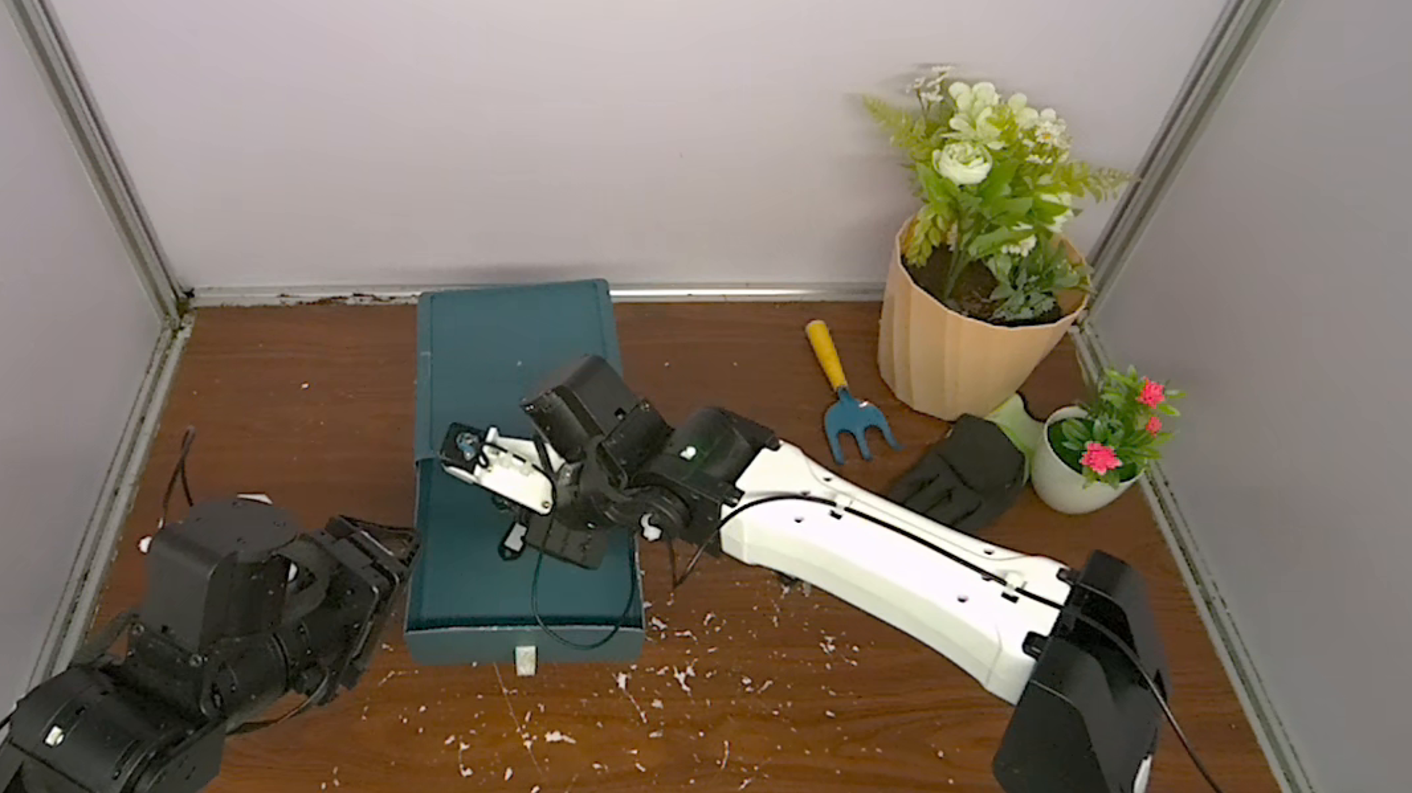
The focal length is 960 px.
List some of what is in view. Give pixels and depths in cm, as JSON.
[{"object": "yellow blue garden fork", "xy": [845, 415], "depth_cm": 110.6}, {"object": "small white pot pink flowers", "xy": [1086, 457], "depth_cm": 93.0}, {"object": "large peach pot plant", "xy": [987, 269], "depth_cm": 103.1}]
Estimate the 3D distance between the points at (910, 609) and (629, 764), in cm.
43.1
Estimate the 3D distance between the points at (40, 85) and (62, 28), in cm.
6.3
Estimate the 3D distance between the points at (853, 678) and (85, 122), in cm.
98.2
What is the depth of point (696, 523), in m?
0.58
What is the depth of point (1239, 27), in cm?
94.6
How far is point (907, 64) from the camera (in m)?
0.99
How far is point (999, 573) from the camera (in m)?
0.50
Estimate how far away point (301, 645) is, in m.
0.55
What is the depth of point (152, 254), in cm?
119.4
